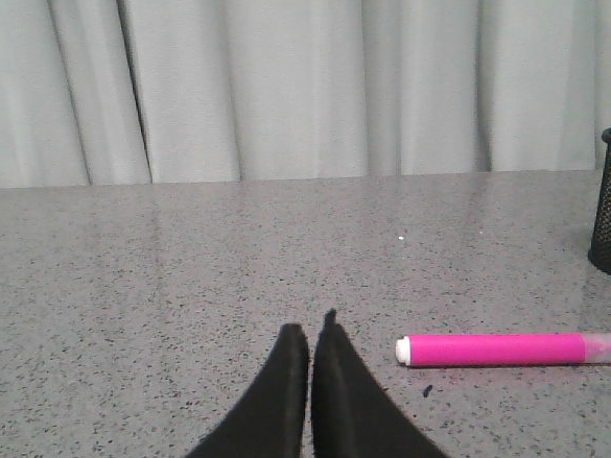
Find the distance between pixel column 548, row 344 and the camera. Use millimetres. 275 millimetres
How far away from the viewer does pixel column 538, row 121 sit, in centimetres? 61.7 centimetres
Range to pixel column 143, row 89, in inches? 22.6 inches
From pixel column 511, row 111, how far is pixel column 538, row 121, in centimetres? 3.6 centimetres
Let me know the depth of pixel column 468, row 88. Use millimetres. 605 millimetres
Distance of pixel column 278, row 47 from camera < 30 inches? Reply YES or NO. YES
